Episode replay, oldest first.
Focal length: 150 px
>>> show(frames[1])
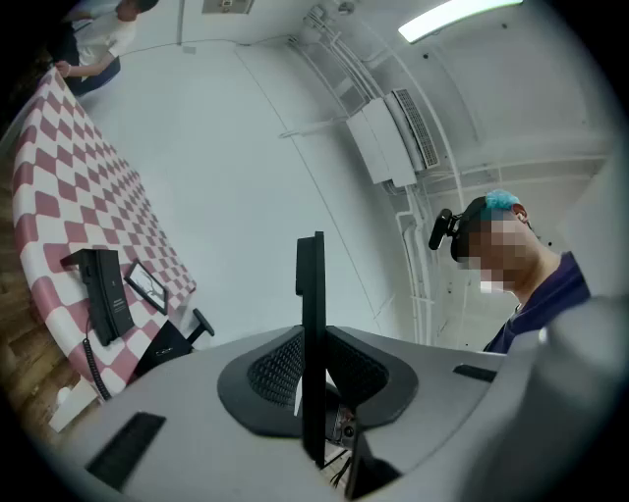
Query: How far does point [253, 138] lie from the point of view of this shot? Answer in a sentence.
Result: Its depth is about 1078mm.
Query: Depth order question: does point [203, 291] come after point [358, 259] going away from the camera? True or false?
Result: False.
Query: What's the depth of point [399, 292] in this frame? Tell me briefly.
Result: Roughly 2367mm.
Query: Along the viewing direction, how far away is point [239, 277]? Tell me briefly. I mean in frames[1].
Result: Somewhere near 1080mm.
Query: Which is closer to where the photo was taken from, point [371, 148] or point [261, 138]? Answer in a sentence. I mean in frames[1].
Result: I'd say point [261, 138].
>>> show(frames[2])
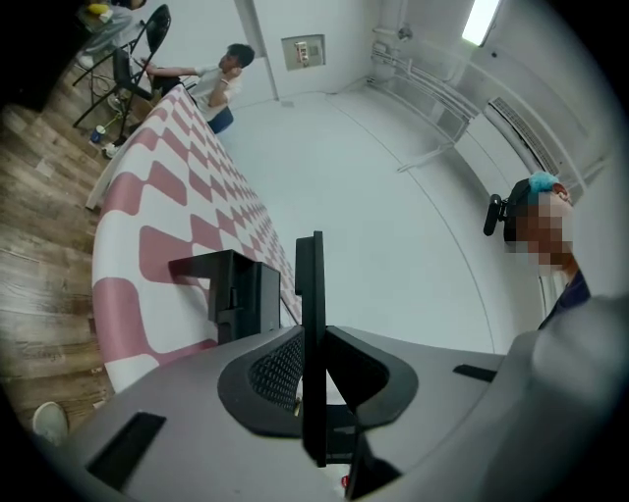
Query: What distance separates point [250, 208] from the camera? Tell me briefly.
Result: 656mm from the camera.
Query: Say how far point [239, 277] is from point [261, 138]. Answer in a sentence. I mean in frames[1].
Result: I'd say 1244mm.
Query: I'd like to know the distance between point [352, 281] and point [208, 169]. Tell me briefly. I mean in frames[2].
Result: Best guess: 980mm.
